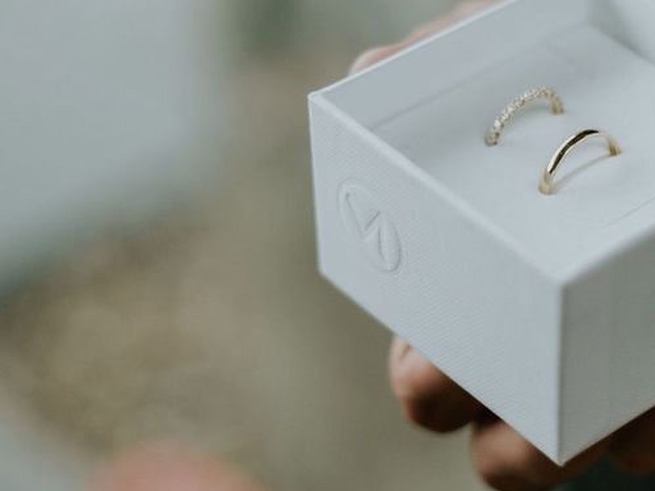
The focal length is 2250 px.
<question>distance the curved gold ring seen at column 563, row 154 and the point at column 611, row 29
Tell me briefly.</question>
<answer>Around 5.7 centimeters, point to point.</answer>
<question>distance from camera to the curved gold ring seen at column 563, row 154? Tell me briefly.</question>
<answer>48.7 centimeters or so.</answer>
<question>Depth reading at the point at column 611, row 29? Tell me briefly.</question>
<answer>Estimated at 53.3 centimeters.</answer>
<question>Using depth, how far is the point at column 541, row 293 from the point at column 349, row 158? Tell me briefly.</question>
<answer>Approximately 6.0 centimeters.</answer>
